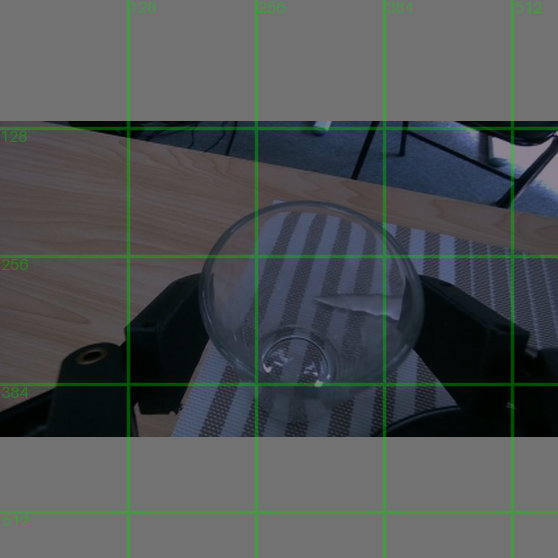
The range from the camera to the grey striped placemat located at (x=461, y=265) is 21.2cm.
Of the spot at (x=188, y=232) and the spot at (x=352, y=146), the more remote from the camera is the spot at (x=352, y=146).
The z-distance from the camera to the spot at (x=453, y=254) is 21.7cm.
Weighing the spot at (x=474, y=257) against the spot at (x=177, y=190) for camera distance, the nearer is the spot at (x=474, y=257).
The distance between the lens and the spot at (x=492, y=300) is 19.6cm.
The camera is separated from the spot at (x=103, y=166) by 28.2cm.
